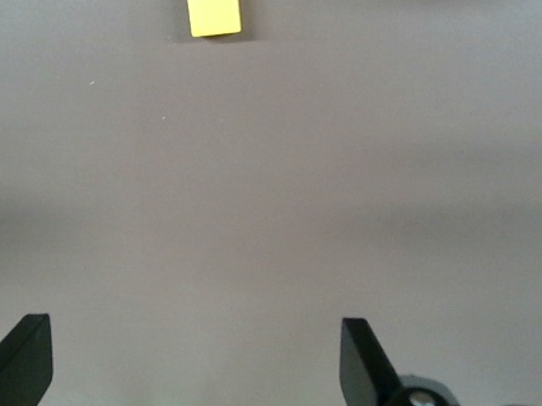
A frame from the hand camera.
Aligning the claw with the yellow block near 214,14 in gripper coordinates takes 5mm left and 156mm up.
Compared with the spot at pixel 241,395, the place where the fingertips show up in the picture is higher.
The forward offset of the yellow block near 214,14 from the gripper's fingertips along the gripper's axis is 348mm.
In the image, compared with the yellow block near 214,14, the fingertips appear lower.
